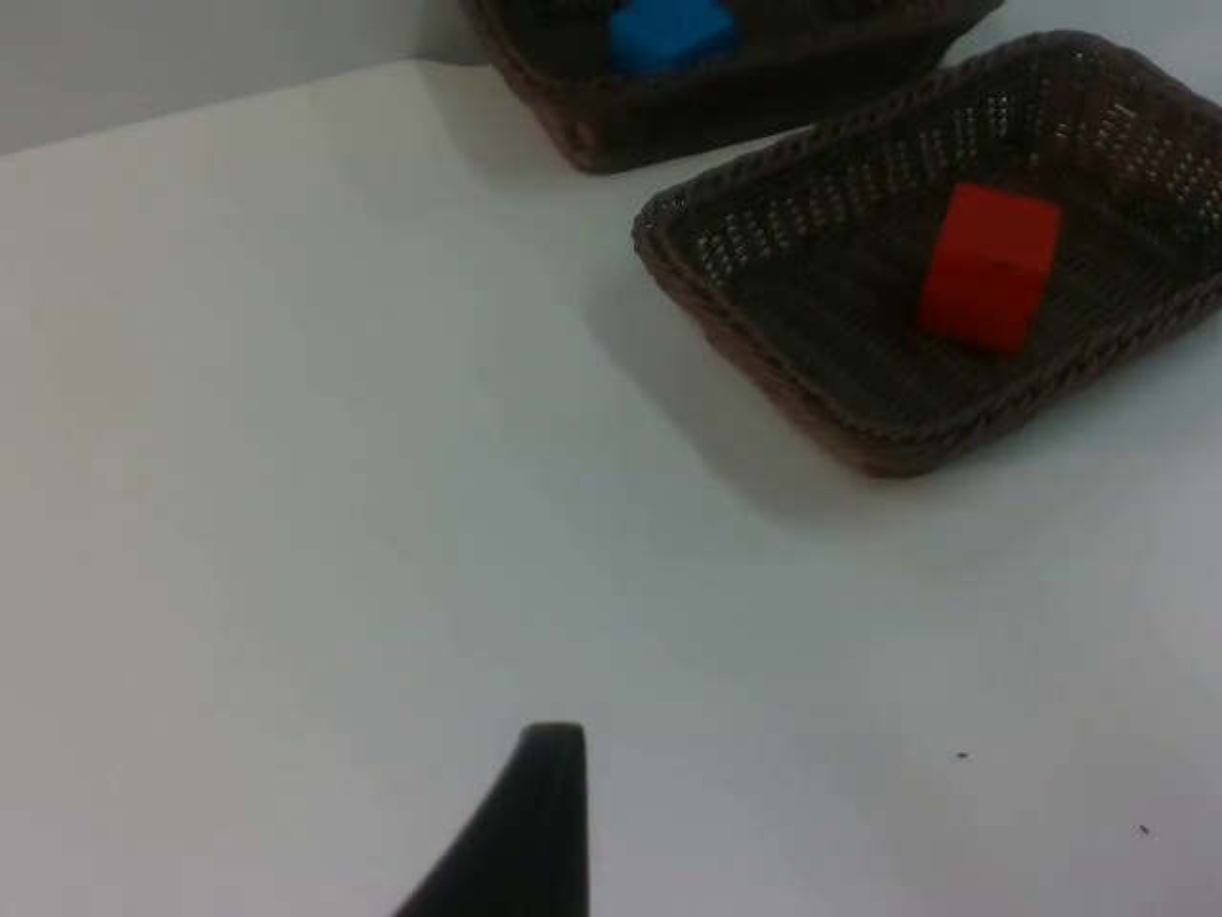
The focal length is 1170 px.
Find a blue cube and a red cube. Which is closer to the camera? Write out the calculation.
Blue cube: pixel (669, 29), depth ≈ 63.2 cm
Red cube: pixel (988, 268), depth ≈ 51.1 cm
Compare the depths: 51.1 < 63.2
Answer: red cube
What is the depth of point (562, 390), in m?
0.554
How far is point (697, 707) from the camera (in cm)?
44.3
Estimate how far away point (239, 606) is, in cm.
47.9
